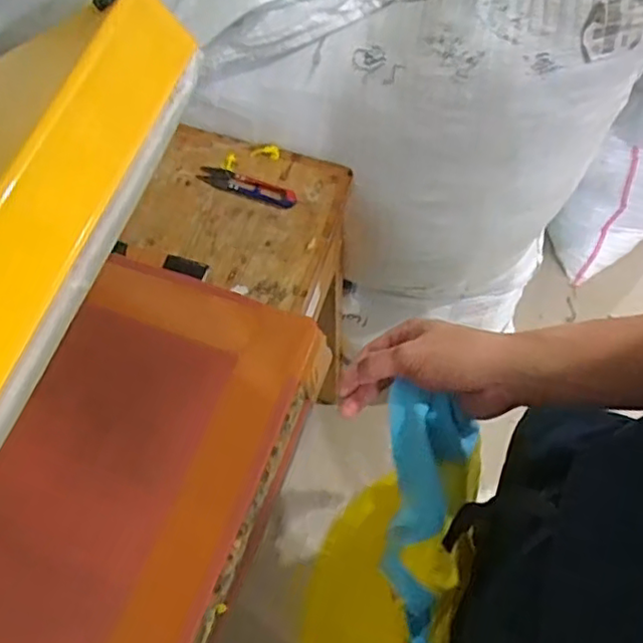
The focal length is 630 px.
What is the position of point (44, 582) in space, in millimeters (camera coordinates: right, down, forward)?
(-176, 165, 403)

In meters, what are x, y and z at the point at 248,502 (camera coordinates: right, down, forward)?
(-0.050, 0.125, 0.437)

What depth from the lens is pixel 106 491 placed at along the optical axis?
1.402ft

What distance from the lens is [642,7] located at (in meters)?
0.608

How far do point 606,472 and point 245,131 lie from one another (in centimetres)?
52.7

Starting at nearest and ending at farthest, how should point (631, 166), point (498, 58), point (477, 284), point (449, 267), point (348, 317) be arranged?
point (498, 58) → point (449, 267) → point (477, 284) → point (348, 317) → point (631, 166)

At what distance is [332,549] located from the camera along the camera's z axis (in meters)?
0.931

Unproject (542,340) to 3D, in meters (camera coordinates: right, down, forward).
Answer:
(0.144, 0.012, 0.415)

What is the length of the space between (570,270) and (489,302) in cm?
54.0

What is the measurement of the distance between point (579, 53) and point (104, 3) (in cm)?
53.5

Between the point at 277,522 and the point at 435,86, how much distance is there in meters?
0.934

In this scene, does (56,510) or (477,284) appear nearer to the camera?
(56,510)

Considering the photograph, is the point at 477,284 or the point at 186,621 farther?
the point at 477,284

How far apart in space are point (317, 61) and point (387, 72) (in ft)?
0.249

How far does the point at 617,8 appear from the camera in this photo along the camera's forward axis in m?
0.609

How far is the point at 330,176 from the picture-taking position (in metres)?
0.705

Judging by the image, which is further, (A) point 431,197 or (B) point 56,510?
(A) point 431,197

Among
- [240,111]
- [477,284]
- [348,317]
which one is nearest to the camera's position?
[240,111]

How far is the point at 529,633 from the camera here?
37.8 centimetres

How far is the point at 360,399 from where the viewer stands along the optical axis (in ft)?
1.571

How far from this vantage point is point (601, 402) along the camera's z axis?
394mm

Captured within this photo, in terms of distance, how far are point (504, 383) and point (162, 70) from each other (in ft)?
0.938

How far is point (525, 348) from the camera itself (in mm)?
417
